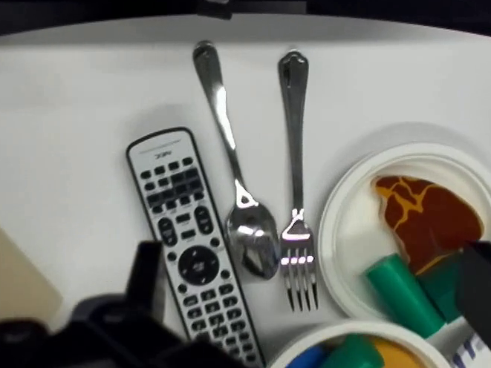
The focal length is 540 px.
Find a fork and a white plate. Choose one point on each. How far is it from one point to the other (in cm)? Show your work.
Fork: at (296, 263), depth ≈ 42.5 cm
White plate: at (356, 240), depth ≈ 42.5 cm
Offset in the image plane ≈ 5.0 cm
Depth offset = 42.5 − 42.5 = 0.0 cm
Total distance = √(offset in the image plane² + depth offset²) = √(5.0² + 0.0²) = 5.0 cm
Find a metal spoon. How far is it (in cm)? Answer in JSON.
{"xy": [250, 222], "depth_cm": 41.9}
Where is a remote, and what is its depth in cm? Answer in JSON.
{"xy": [171, 182], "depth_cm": 39.1}
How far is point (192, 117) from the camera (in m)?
0.408
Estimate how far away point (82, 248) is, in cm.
41.5
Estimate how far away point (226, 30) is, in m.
0.402
